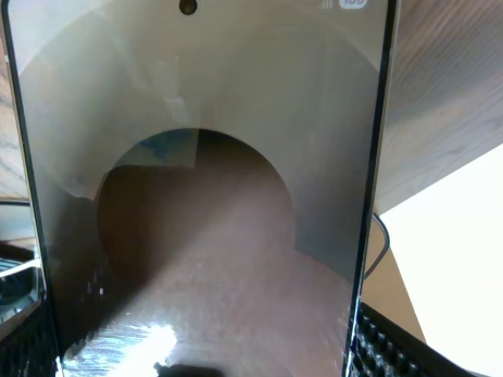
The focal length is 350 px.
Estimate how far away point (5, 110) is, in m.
0.220
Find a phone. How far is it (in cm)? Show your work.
Location: (200, 103)
Opposite edges: (30, 195), (373, 195)
Apparent size = 373 - 30 = 343 px
Real size ≈ 7.3 cm
Distance from the camera = focal length × real size / apparent size = 350 × 7.3 / 343 = 7.4 cm
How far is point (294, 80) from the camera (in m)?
0.069
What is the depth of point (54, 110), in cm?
7.1
